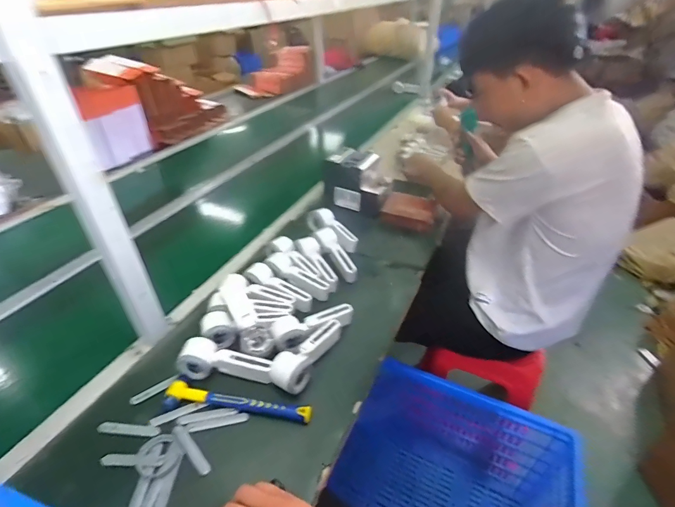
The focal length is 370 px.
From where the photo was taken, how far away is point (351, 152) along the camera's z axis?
1146mm

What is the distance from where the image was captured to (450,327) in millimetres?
1069

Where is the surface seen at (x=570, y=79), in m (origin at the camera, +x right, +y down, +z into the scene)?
(0.469, -0.350, 0.750)

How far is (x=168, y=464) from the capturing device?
21.71 inches

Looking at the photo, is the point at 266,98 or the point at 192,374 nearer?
the point at 192,374

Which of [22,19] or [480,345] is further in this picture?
[480,345]

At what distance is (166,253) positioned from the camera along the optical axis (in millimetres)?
2264

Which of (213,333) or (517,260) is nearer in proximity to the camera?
(213,333)

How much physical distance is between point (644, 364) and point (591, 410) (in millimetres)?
364

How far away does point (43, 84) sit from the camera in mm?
445

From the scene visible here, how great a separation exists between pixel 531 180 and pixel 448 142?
86.5 cm

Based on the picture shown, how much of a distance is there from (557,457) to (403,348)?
66.7cm

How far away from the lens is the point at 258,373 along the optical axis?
0.655 m

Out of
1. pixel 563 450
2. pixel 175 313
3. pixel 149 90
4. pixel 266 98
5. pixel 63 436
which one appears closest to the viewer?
pixel 63 436

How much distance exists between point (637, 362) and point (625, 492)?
0.661 m

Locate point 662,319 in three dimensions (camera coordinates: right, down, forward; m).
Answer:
(1.473, 0.297, 1.688)

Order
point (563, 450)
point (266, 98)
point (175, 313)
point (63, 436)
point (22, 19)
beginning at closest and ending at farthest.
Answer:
1. point (22, 19)
2. point (63, 436)
3. point (175, 313)
4. point (563, 450)
5. point (266, 98)

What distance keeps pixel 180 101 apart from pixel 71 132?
124.9cm

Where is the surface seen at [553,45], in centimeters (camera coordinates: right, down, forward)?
(46.6, -44.8, 80.3)

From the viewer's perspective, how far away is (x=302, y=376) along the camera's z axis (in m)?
0.635

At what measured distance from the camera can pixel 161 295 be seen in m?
2.302

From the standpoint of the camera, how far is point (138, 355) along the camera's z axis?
2.280 ft

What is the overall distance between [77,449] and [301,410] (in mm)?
342
